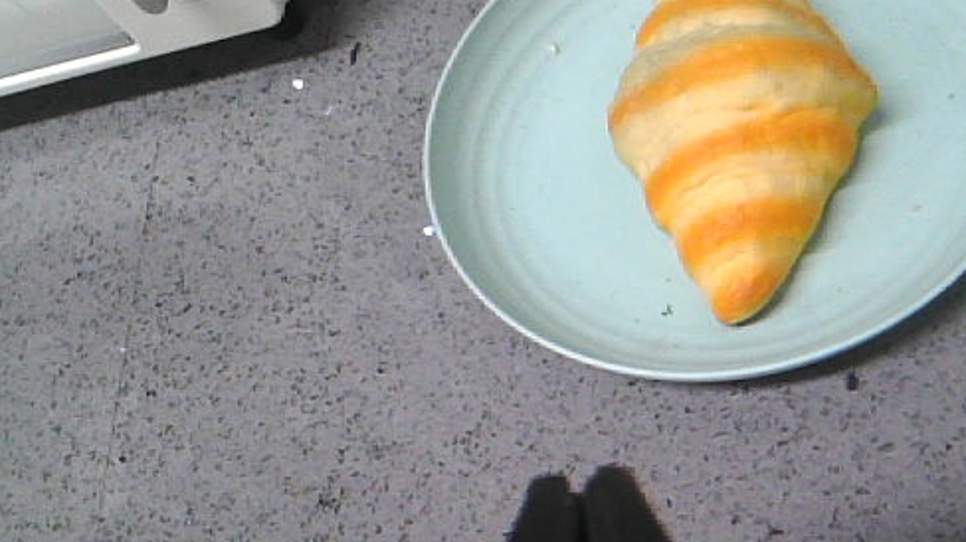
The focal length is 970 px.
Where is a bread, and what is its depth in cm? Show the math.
Position in the image: (743, 103)
Edges: (628, 65), (838, 180)
Span in pixels = √((838 - 628)² + (180 - 65)²) = 239 px
Real span ≈ 7.7 cm
Distance from the camera = focal length × real span / span in pixels = 970 × 7.7 / 239 = 31.3 cm
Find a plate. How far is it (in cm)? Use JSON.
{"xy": [545, 224], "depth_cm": 34.3}
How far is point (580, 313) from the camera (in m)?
0.319
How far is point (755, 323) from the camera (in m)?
0.302
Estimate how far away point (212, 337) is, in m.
0.360
